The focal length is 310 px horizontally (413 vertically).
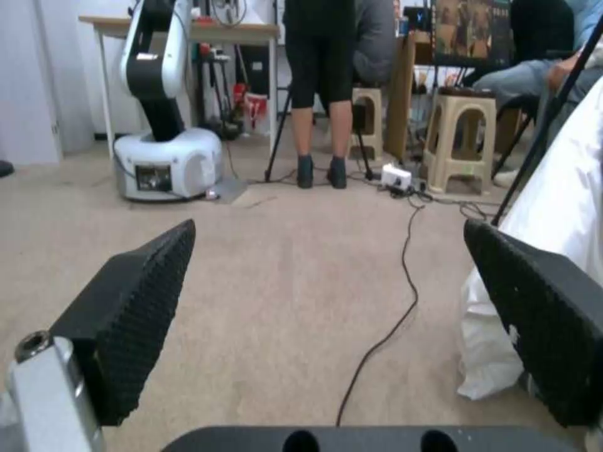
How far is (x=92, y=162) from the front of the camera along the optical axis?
222.6 cm

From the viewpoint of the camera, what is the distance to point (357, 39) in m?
2.242

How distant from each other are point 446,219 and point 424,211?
0.365ft

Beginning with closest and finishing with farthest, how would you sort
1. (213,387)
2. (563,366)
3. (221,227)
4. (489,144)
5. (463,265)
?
1. (563,366)
2. (213,387)
3. (463,265)
4. (221,227)
5. (489,144)

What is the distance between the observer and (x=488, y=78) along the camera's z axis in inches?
72.33

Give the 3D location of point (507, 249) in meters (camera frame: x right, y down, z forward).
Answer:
(0.068, 0.006, 0.100)

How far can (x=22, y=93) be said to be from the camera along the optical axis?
205.8 centimetres

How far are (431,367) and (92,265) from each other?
113.1 centimetres

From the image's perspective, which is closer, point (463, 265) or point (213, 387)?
point (213, 387)

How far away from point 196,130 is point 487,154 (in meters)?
1.625

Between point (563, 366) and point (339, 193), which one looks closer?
point (563, 366)

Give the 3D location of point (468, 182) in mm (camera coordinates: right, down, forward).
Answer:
(1026, -194, 1872)

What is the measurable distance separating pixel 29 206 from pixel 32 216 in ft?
0.496

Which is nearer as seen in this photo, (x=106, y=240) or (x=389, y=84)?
(x=106, y=240)

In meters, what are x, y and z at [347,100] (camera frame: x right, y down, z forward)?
(0.259, -0.540, 1.761)

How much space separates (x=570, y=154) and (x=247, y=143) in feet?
7.826

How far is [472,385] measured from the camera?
26.40 inches

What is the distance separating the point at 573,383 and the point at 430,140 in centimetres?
205.9

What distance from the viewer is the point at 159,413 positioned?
639mm

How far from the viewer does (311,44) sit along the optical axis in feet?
5.450

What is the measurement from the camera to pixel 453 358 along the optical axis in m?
0.770

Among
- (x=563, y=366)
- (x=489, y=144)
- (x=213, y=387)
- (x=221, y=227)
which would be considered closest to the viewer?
(x=563, y=366)

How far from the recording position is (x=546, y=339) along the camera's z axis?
8.6 centimetres
